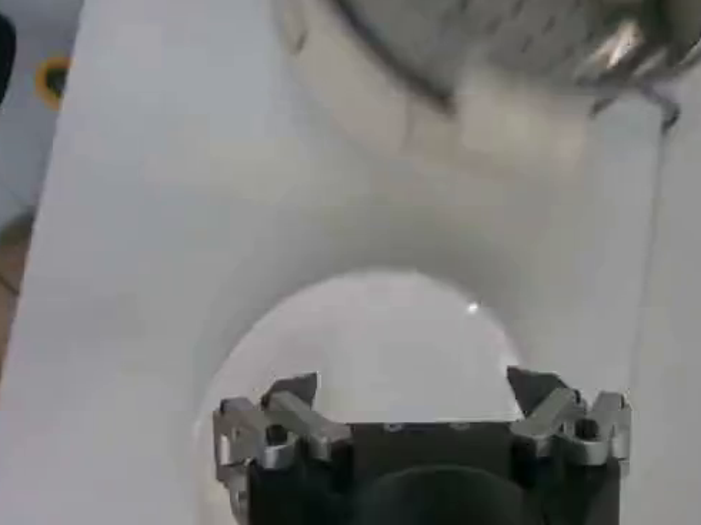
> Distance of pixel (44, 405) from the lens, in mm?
Approximately 358 mm.
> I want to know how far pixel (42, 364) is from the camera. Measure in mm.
Approximately 359 mm.
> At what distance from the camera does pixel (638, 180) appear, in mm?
Approximately 507 mm.
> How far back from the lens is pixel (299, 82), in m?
Approximately 0.414 m.
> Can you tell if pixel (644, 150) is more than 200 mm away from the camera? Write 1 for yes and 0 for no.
1
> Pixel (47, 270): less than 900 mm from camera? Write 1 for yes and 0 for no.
1
